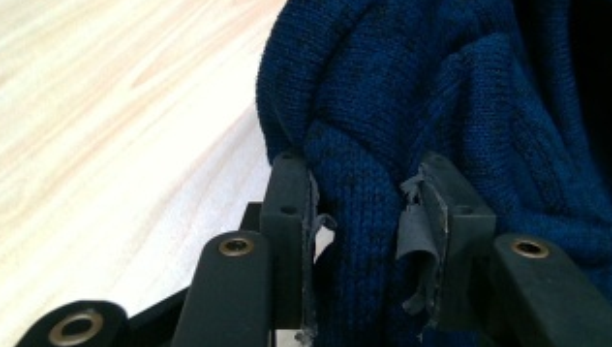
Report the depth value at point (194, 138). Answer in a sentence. Point (194, 138) sits 0.205 m from the camera.
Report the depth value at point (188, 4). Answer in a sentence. Point (188, 4) sits 0.246 m from the camera.
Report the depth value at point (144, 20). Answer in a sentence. Point (144, 20) sits 0.242 m from the camera.
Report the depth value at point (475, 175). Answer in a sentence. Point (475, 175) sits 0.100 m from the camera.
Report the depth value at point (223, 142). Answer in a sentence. Point (223, 142) sits 0.203 m from the camera.
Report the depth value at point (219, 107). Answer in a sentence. Point (219, 107) sits 0.213 m from the camera.
